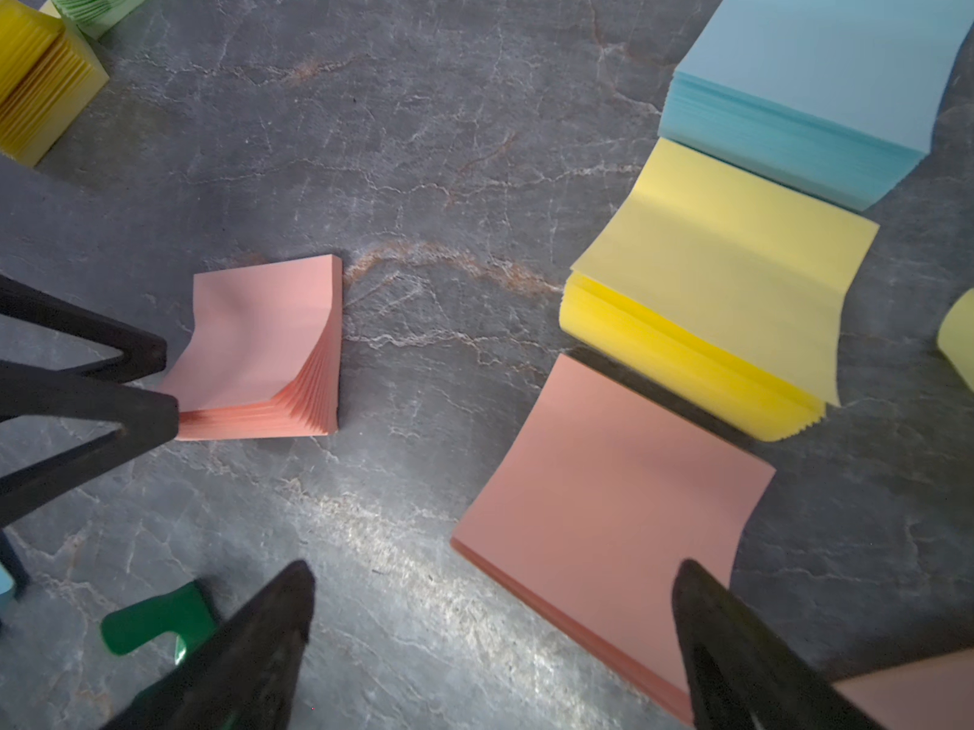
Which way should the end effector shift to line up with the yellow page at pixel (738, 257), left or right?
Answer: Right.
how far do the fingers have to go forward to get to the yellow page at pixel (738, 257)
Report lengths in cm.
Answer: 7.9 cm.
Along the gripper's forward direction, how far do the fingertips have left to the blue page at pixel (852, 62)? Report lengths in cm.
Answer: 10.1 cm.
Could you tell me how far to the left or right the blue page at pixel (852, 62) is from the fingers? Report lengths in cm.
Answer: 12.1 cm right.
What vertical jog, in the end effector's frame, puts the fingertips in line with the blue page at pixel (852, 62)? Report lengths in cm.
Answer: 10.9 cm up.
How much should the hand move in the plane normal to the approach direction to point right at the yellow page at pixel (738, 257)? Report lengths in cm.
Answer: 8.5 cm right, 5.3 cm up.
